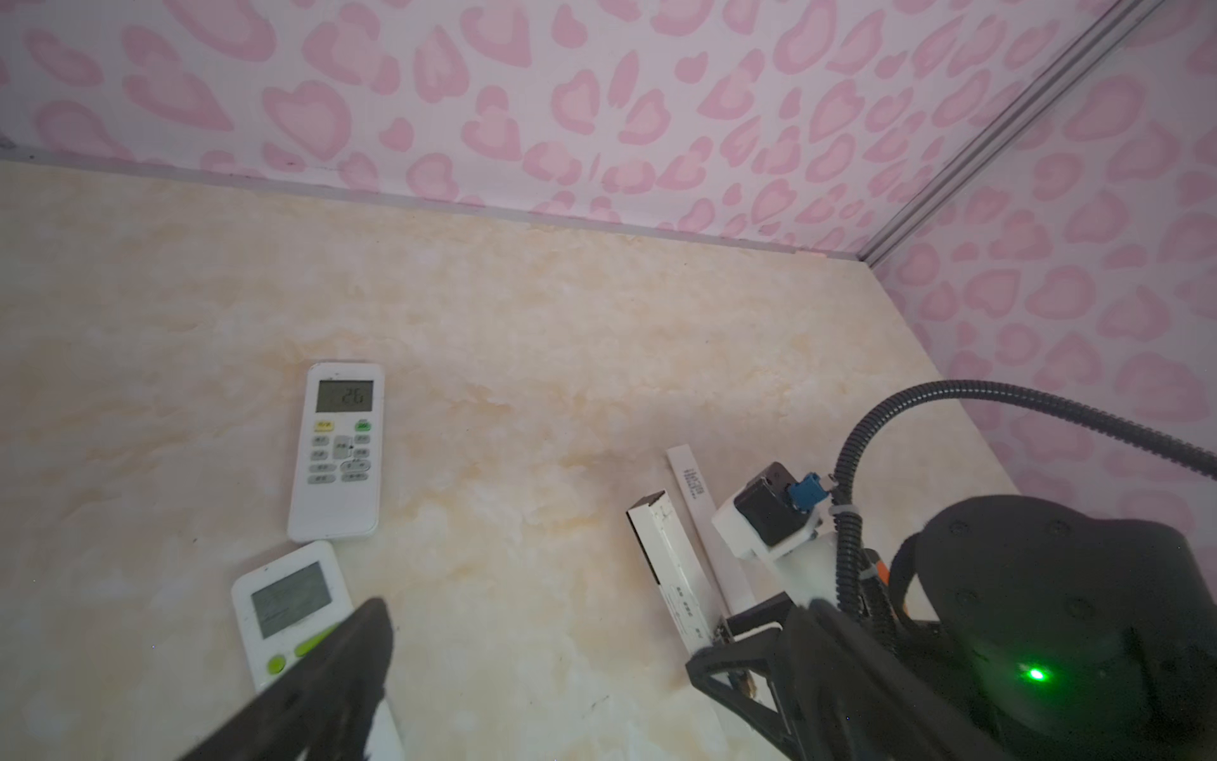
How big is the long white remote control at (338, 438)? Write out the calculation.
Actual size ≈ 12.9 cm
Edge pixels: (332, 538), (343, 362)
Apparent size = √((343 − 332)² + (538 − 362)²) = 176 px
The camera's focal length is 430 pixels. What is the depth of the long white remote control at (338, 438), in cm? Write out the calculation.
Distance = focal length × actual size ÷ apparent size = 430 × 12.9 ÷ 176 = 31.5 cm
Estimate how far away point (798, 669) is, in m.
0.09
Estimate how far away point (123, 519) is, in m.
0.27
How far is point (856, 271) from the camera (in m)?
0.76
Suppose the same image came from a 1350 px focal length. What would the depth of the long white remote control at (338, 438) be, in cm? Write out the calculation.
Distance = focal length × actual size ÷ apparent size = 1350 × 12.9 ÷ 176 = 98.9 cm
